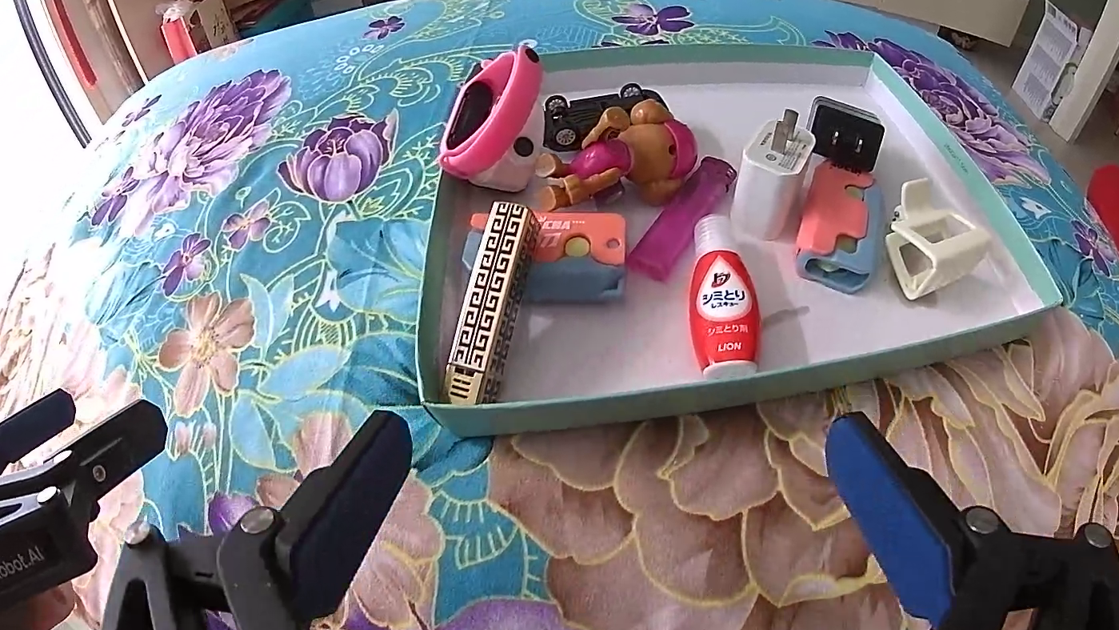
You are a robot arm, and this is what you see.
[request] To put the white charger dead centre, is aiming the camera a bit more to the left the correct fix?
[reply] No.
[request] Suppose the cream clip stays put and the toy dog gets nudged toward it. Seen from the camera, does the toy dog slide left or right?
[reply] Right.
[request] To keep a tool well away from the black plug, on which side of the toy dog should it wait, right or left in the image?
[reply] Left.
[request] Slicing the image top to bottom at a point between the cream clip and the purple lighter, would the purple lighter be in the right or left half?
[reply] Left.
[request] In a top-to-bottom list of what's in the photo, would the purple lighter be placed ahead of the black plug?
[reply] No.
